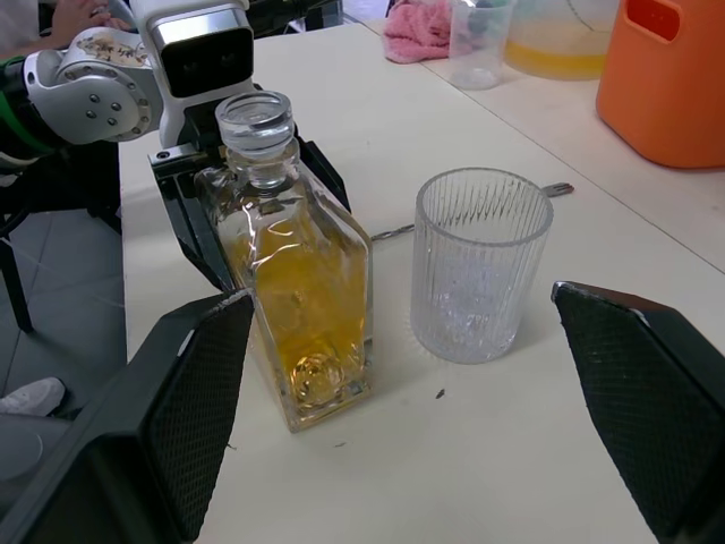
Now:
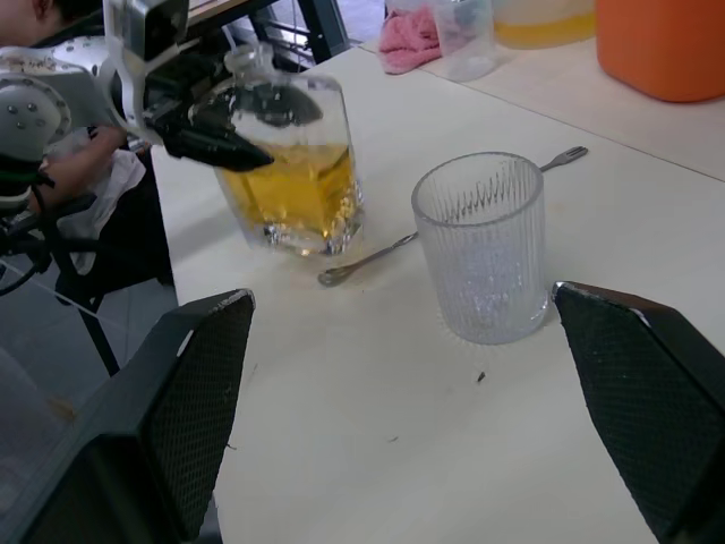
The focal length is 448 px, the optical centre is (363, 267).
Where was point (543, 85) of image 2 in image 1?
[540, 114]
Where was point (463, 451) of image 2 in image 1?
[414, 468]
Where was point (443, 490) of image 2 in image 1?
[388, 505]
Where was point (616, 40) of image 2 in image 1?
[620, 90]
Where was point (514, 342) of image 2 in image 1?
[479, 365]
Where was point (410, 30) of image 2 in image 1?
[421, 21]
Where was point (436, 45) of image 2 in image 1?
[443, 45]
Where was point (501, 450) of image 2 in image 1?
[452, 473]
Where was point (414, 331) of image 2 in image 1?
[379, 332]
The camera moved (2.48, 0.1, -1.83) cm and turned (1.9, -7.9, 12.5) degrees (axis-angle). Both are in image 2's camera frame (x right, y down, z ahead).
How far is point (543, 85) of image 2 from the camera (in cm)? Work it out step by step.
In image 1: (540, 114)
Lens distortion: small
Without the rotation = (540, 114) rotated by (-1.9, 7.9, -12.5) degrees = (574, 78)
Disparity in x = 574 − 543 = 31 px
Pixels from centre = 574 − 363 = 211 px
Depth = (focal length × move right − pixels from centre × move ahead) / disparity = (448 × 2.48 − 211 × (-1.83)) / 31 = (1111.04 − (-386.13)) / 31 = 1497.17 / 31 = 48.3 cm
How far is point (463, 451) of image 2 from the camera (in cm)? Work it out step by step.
In image 1: (414, 468)
Lens distortion: small
Without the rotation = (414, 468) rotated by (-1.9, 7.9, -12.5) degrees = (525, 469)
Disparity in x = 525 − 463 = 62 px
Pixels from centre = 525 − 363 = 162 px
Depth = (focal length × move right − pixels from centre × move ahead) / disparity = (448 × 2.48 − 162 × (-1.83)) / 62 = (1111.04 − (-296.46)) / 62 = 1407.5 / 62 = 22.7 cm
